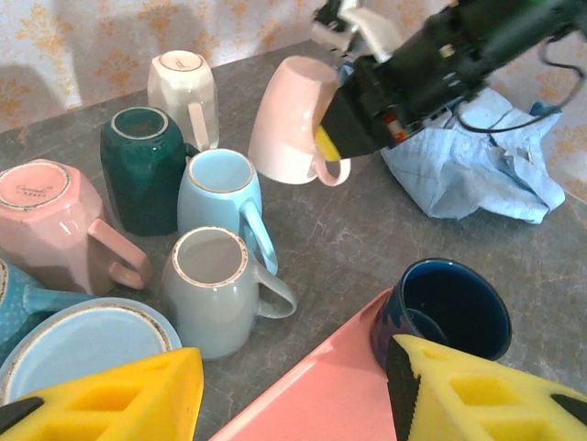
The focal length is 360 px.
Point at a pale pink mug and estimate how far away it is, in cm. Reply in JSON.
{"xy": [292, 120], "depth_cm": 32.3}
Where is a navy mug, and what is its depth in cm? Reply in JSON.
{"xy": [449, 308], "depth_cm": 32.6}
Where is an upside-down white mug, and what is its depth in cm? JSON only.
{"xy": [184, 87], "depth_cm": 38.3}
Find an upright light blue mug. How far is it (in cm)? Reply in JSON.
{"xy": [221, 197], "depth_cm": 29.0}
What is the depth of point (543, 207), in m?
0.464
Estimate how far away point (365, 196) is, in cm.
46.9
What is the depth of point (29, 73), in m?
0.427
